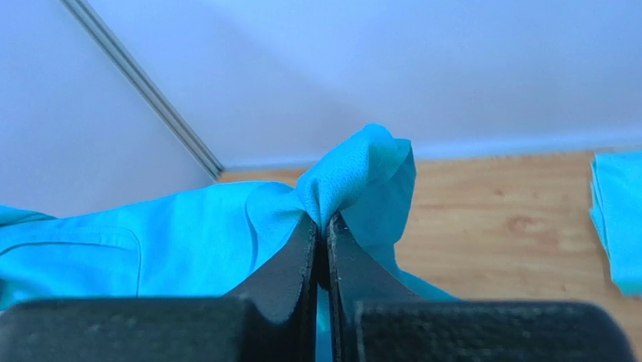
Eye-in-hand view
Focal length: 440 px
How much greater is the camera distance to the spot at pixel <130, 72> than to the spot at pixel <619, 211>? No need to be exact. 41 cm.
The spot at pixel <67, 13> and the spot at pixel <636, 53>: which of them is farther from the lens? The spot at pixel <67, 13>.
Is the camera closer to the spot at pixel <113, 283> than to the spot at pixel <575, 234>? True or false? True.
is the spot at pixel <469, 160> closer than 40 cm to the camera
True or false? False.
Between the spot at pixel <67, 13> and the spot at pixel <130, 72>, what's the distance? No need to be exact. 16 cm.
